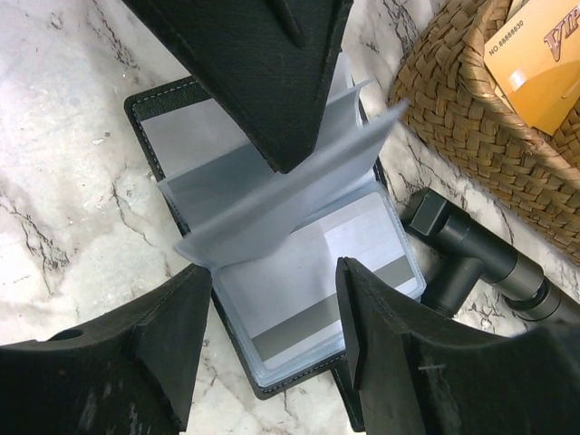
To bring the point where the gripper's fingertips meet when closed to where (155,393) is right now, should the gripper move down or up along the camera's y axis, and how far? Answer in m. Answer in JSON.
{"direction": "down", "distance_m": 0.022}

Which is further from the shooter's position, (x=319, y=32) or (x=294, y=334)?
(x=294, y=334)

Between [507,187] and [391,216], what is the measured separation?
0.197 feet

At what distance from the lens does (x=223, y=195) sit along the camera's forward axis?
154 millimetres

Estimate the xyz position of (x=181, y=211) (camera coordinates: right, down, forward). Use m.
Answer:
(-0.047, -0.004, 0.151)

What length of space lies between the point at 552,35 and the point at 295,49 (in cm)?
18.5

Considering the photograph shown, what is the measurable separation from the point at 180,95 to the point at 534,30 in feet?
0.615

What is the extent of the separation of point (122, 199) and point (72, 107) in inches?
1.74

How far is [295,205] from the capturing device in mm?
152

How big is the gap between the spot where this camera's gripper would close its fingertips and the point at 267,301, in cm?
2.5

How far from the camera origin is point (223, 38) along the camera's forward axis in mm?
76

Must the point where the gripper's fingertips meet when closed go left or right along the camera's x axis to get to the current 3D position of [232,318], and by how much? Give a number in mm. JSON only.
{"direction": "left", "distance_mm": 22}

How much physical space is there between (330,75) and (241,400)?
0.164m

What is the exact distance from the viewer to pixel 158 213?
16.5 centimetres

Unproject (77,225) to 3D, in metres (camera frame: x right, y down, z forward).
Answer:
(-0.096, 0.002, 0.158)

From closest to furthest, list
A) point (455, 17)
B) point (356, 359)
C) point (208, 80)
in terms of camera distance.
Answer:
point (208, 80)
point (356, 359)
point (455, 17)

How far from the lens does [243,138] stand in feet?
0.529

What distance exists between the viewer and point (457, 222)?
0.174m

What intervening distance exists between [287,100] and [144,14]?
39mm

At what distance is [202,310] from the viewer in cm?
12.4

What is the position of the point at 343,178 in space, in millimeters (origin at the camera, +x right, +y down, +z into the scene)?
(23, -19, 161)

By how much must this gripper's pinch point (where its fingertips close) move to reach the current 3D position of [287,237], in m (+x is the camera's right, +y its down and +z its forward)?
(0.003, -0.011, 0.013)

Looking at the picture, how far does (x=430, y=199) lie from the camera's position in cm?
17.6

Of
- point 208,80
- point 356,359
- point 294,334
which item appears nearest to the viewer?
point 208,80

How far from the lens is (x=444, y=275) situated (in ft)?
0.605

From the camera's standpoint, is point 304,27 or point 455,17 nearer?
point 304,27
